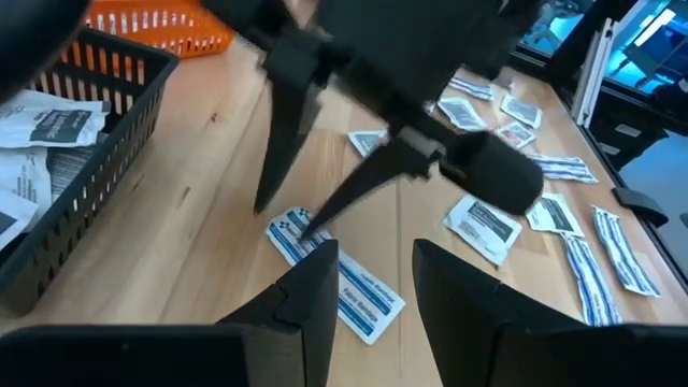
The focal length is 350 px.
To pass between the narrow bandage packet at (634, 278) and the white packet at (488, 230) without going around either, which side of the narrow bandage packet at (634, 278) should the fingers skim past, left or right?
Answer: left
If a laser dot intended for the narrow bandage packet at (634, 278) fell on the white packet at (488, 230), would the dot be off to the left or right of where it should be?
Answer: left
